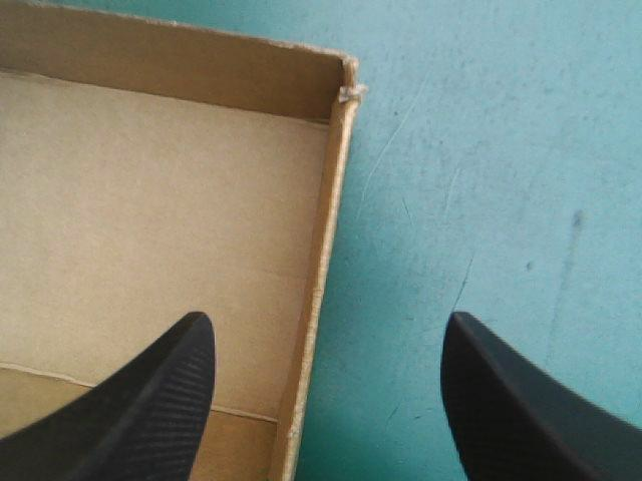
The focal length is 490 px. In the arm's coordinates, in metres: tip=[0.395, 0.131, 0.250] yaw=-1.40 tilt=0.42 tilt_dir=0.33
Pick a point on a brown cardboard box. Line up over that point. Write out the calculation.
Brown cardboard box: at (173, 154)
Going straight down, the gripper lands at: (340, 287)
Offset right in the image ≈ -0.098 m
Offset up in the image ≈ 0.075 m
Image right, in the arm's axes = (cos(yaw), sin(yaw)) = (cos(-1.40), sin(-1.40)) = (0.170, -0.985)
Image up, in the arm's axes = (-sin(yaw), cos(yaw)) = (0.985, 0.170)
Move = offset right × image right + offset up × image up = -0.098 × (0.170, -0.985) + 0.075 × (0.985, 0.170) = (0.057, 0.109) m
Target = tip + move = (0.395, 0.131) + (0.057, 0.109) = (0.452, 0.240) m
Distance to move = √(0.057² + 0.109²) = 0.123 m
Lined up already (within 0.02 m)? 0.123 ≥ 0.02, so no
